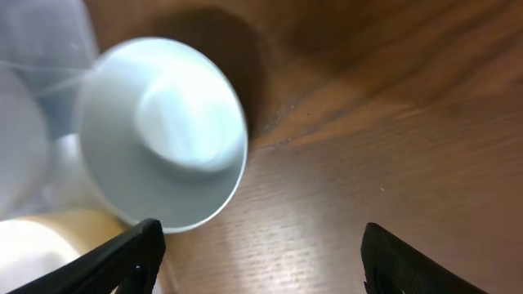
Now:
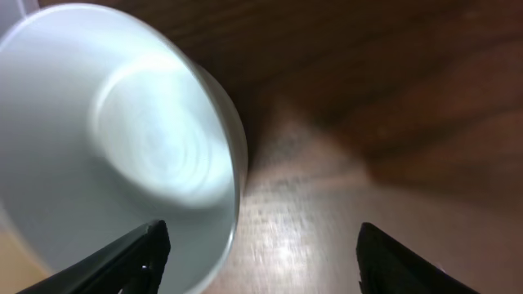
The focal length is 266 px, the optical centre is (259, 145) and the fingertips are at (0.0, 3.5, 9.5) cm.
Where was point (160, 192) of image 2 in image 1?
[186, 163]
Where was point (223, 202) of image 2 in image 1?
[233, 165]
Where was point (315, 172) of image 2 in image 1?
[294, 134]
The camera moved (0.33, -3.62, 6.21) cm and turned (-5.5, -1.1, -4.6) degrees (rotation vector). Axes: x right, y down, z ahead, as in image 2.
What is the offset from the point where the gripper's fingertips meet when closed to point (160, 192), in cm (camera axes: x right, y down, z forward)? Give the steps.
Match in image 1: (186, 163)
Lens distortion: small
With the camera's turn undone = (186, 163) rotated by (5.5, 1.1, 4.6) degrees = (191, 132)
Disparity in y = 132 - 192 = -60 px
Pixels from centre = 132 - 145 = -13 px
Depth = (focal length × move down - pixels from centre × move ahead) / disparity = (266 × (-3.62) - (-13) × 6.21) / (-60) = (-962.92 - (-80.73)) / (-60) = -882.19 / (-60) = 14.7 cm
Right of the camera = (x - centre x) × depth / focal length = (160 - 259) × 14.7 / 266 = -5.5 cm
Down from the camera = (y - centre y) × depth / focal length = (192 - 145) × 14.7 / 266 = 2.6 cm
From the fingertips = (right, down, depth) - fingertips = (-5.5, 2.6, 14.7) - (0.0, 3.5, 9.5) = (-5.5, -0.9, 5.2) cm
Between the fingers? no
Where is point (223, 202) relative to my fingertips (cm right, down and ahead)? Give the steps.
Match in image 1: (233, 165)
Lens distortion: small
With the camera's turn undone = (233, 165) rotated by (5.5, 1.1, 4.6) degrees = (238, 138)
Disparity in y = 138 - 202 = -64 px
Pixels from centre = 138 - 145 = -7 px
Depth = (focal length × move down - pixels from centre × move ahead) / disparity = (266 × (-3.62) - (-7) × 6.21) / (-64) = (-962.92 - (-43.47)) / (-64) = -919.45 / (-64) = 14.4 cm
Right of the camera = (x - centre x) × depth / focal length = (223 - 259) × 14.4 / 266 = -1.9 cm
Down from the camera = (y - centre y) × depth / focal length = (202 - 145) × 14.4 / 266 = 3.1 cm
From the fingertips = (right, down, depth) - fingertips = (-1.9, 3.1, 14.4) - (0.0, 3.5, 9.5) = (-1.9, -0.4, 4.9) cm
Between the fingers? no
